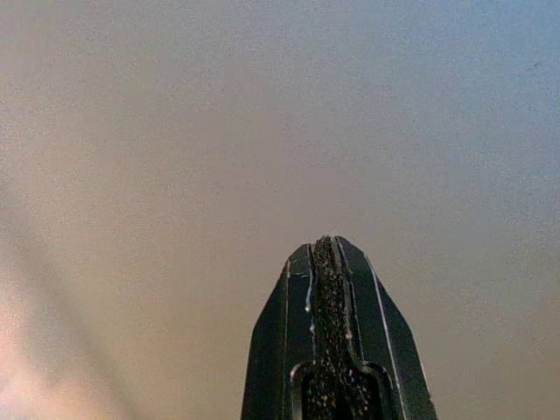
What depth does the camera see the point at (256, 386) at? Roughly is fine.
around 3 inches
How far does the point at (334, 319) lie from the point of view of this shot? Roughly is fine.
around 3 inches
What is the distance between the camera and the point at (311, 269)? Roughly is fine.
around 3 inches
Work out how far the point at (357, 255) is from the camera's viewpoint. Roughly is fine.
around 4 inches
